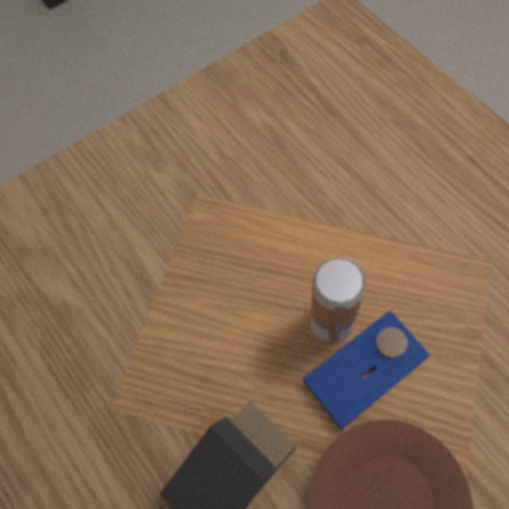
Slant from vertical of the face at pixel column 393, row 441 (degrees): 72
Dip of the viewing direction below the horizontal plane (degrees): 64
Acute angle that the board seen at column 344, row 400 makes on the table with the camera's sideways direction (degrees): 36
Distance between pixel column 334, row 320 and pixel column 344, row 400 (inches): 4
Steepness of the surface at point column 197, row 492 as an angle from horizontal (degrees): 33
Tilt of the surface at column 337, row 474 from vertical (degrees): 70
